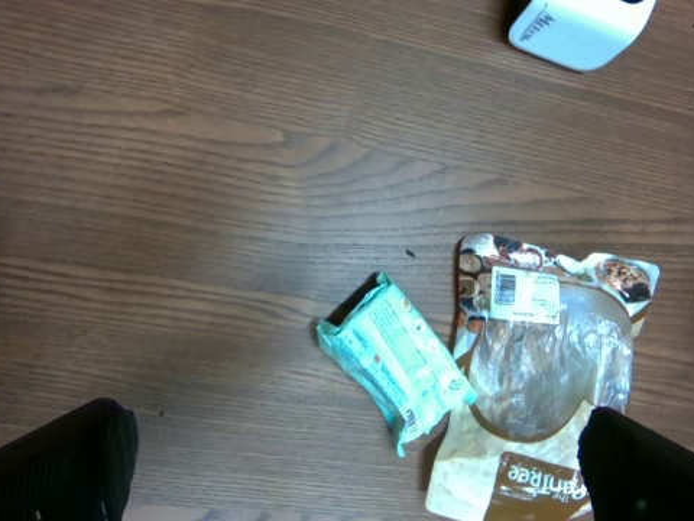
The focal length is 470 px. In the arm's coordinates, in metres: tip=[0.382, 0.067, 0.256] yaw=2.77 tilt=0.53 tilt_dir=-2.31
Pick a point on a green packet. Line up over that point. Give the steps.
Green packet: pixel (376, 337)
Where the gripper would land: (281, 317)
Error right in the image ≈ 0.066 m
Error up in the image ≈ -0.012 m
Image right, in the arm's axes = (cos(yaw), sin(yaw)) = (cos(2.77), sin(2.77)) = (-0.932, 0.363)
Image up, in the arm's axes = (-sin(yaw), cos(yaw)) = (-0.363, -0.932)
Move = error right × image right + error up × image up = 0.066 × (-0.932, 0.363) + (-0.012) × (-0.363, -0.932) = (-0.057, 0.035) m
Goal = tip + move = (0.382, 0.067) + (-0.057, 0.035) = (0.325, 0.102) m
Length of the move = √((-0.057)² + 0.035²) = 0.067 m
Lined up before the move (within 0.02 m)? 0.067 ≥ 0.02, so no
